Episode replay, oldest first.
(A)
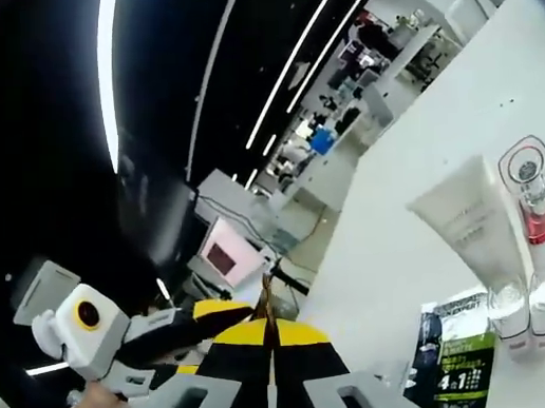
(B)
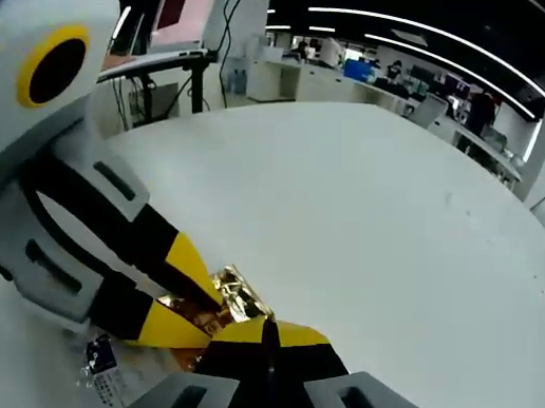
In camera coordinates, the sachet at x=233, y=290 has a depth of 0.13 m.
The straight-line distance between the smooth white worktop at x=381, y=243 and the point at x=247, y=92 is 3.70 m.
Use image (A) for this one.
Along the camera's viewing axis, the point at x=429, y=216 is 0.12 m out.
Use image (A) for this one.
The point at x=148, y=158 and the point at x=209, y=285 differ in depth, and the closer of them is the point at x=148, y=158.
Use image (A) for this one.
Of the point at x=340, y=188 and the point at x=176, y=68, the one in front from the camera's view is the point at x=176, y=68.
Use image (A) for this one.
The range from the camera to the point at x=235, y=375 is 0.06 m.
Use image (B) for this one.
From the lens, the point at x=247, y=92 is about 3.33 m away.
